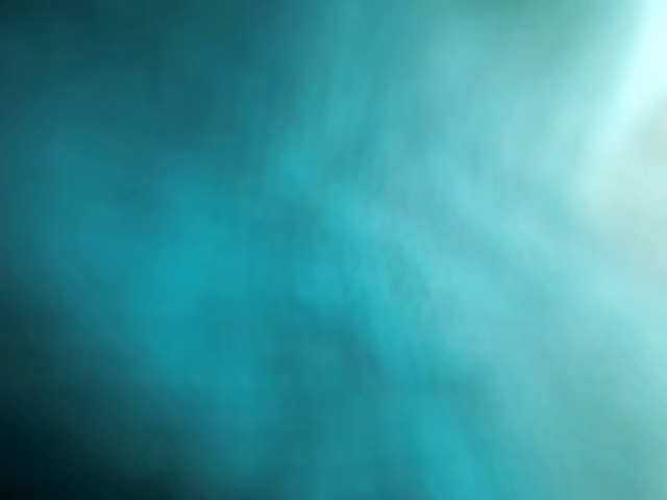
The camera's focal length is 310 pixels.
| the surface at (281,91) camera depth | 0.05 m |
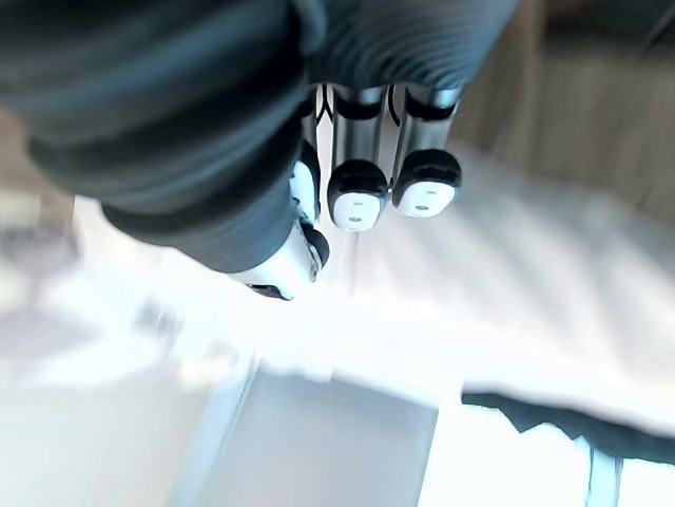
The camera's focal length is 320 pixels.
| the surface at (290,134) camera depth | 0.07 m |
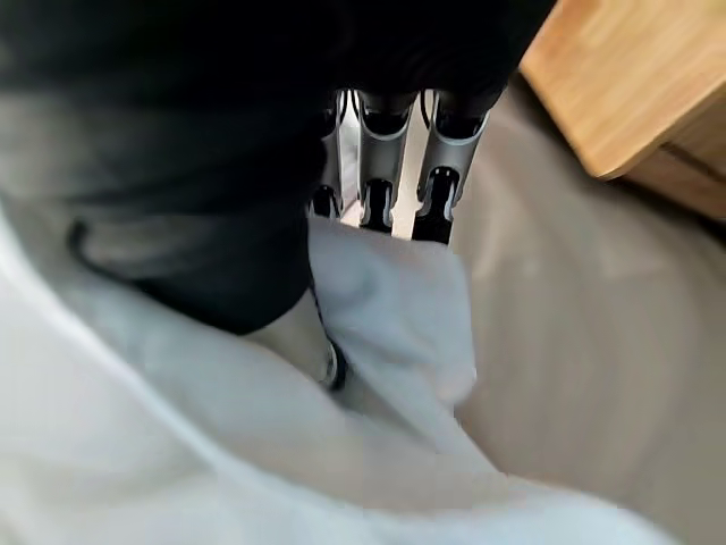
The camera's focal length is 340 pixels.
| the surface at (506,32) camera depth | 0.06 m |
